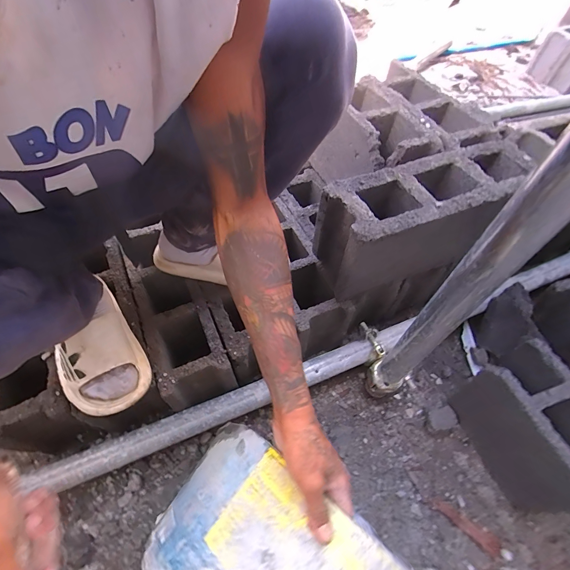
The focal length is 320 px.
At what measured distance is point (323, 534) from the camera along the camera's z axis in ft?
1.07

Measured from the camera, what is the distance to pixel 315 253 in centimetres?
65.1

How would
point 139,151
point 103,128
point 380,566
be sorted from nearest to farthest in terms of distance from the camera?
point 103,128, point 139,151, point 380,566

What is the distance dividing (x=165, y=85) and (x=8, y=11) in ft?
0.33

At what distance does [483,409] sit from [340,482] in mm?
404

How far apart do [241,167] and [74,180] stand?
0.15 m

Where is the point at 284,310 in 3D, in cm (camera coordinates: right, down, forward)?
(-0.2, 2.9, 36.0)

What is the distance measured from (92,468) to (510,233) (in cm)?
67.3

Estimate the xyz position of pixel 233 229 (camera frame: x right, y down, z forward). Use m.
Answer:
(-0.059, -0.063, 0.357)

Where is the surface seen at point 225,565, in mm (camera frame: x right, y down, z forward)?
(-63, 294, 328)

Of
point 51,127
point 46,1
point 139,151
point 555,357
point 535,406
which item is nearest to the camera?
point 46,1

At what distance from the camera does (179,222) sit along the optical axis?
501 mm

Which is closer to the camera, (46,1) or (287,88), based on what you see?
(46,1)

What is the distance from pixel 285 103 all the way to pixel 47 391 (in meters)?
0.55

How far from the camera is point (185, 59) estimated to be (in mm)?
225

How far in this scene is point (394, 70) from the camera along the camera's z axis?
0.79m

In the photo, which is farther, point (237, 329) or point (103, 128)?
point (237, 329)

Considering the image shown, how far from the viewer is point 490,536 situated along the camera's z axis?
0.56m

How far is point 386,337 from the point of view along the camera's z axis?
664 mm

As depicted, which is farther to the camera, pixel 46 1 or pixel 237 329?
pixel 237 329

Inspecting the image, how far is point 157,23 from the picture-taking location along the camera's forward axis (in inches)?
7.97

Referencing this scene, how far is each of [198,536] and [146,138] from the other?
1.400 ft

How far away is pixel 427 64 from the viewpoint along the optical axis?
176.8 centimetres
